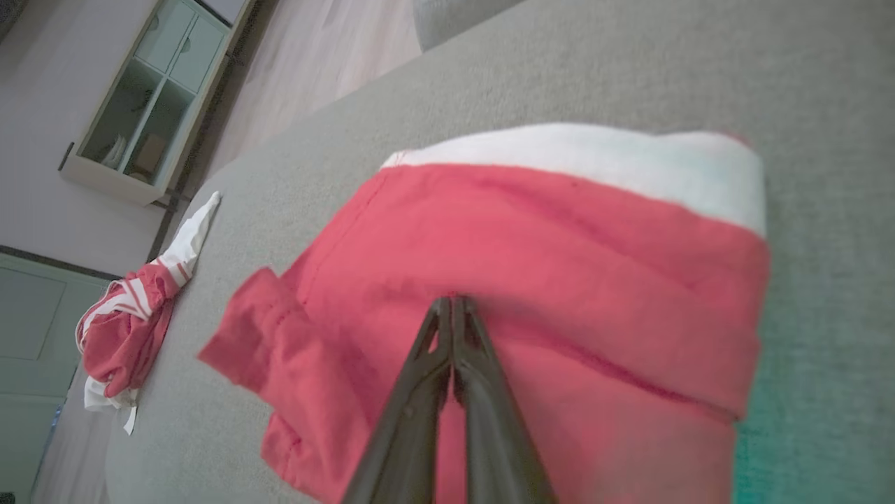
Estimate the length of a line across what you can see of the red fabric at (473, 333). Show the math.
Actual size ≈ 16.6 cm
Edges: (215, 333), (754, 333)
Size in pixels = 754 - 215 = 539 px
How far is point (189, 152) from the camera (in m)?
1.93
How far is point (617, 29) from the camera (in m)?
0.15
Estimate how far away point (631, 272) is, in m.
0.08
